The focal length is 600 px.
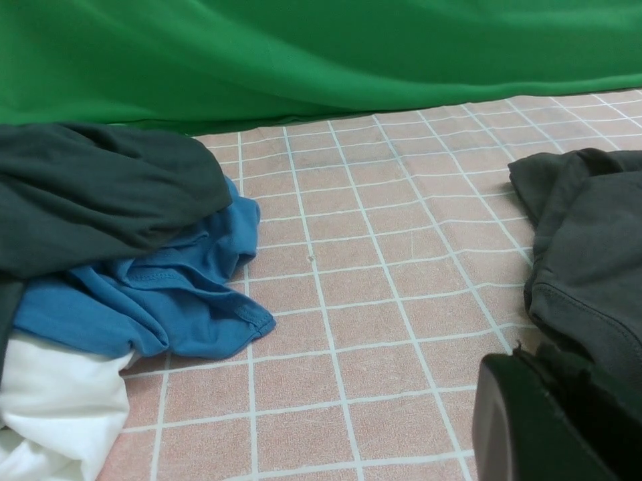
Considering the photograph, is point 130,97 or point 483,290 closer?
point 483,290

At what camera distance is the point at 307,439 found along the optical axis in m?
0.297

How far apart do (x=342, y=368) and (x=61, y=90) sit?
1.468 feet

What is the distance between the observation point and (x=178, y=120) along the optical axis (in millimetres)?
640

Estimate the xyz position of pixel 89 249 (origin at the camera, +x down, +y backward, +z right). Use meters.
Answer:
(0.005, -0.308, -0.119)

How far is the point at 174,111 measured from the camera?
0.632 m

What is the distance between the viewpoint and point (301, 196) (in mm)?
512

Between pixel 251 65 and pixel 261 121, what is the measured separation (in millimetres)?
65

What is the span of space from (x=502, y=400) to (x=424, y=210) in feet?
1.266

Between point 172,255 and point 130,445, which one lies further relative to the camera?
point 172,255

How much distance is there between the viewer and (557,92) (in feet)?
2.179

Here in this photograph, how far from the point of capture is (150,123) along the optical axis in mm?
636

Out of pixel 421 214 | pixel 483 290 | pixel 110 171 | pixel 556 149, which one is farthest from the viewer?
pixel 556 149

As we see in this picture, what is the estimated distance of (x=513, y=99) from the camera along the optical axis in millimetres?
663

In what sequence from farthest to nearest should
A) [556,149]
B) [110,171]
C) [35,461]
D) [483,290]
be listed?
[556,149]
[483,290]
[110,171]
[35,461]

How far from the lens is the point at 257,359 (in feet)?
1.140

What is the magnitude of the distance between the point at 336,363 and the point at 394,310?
5.8 centimetres

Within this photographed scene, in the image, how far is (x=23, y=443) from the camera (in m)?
0.272

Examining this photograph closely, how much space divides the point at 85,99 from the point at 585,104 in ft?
1.684

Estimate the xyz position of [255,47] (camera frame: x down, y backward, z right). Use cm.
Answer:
(-19.6, -61.3, -6.6)

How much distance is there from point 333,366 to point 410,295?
79mm

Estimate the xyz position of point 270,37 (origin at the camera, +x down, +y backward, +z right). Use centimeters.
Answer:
(-20.7, -61.6, -5.1)

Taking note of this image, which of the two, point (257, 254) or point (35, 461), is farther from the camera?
point (257, 254)
